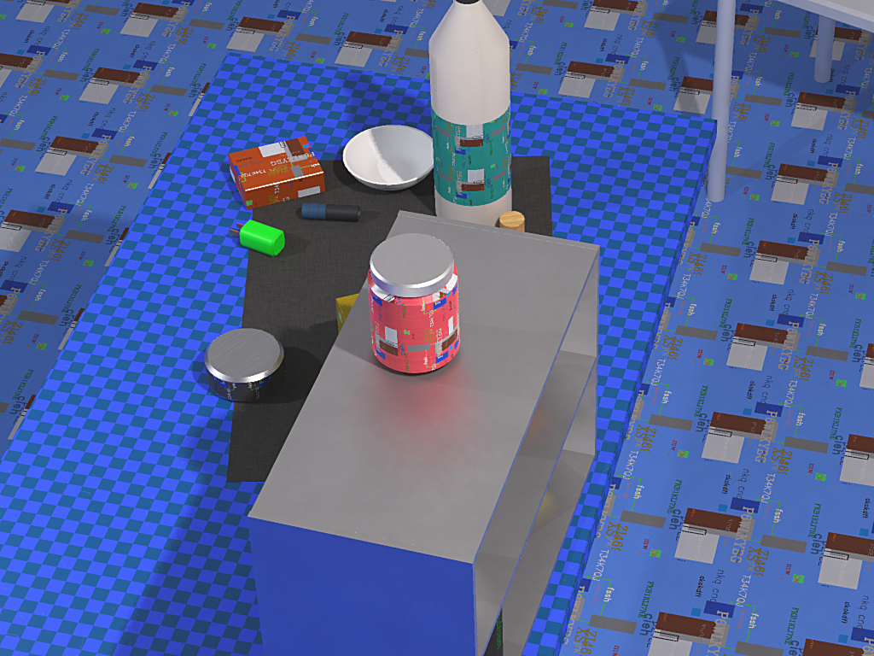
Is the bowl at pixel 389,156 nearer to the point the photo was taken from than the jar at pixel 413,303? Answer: no
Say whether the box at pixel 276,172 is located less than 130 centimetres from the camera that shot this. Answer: no
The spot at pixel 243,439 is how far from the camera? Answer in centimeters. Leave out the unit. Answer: 260
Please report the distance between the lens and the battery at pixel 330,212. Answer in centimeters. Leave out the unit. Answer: 284
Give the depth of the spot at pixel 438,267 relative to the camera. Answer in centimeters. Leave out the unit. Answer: 219
